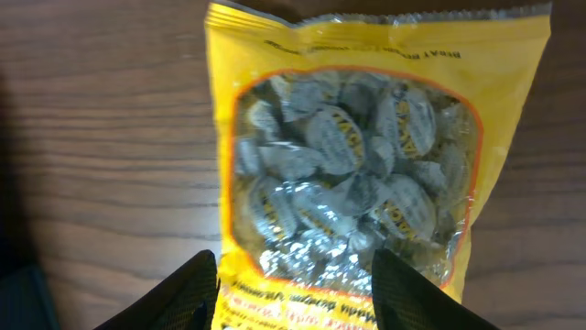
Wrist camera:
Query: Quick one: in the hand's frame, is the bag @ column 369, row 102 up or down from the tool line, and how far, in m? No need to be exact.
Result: Up: 0.05 m
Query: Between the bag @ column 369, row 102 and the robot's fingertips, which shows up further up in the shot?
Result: The bag @ column 369, row 102
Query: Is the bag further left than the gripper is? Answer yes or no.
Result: No
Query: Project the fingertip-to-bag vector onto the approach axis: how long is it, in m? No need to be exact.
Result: 0.02 m
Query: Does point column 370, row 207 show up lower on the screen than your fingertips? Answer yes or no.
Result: No
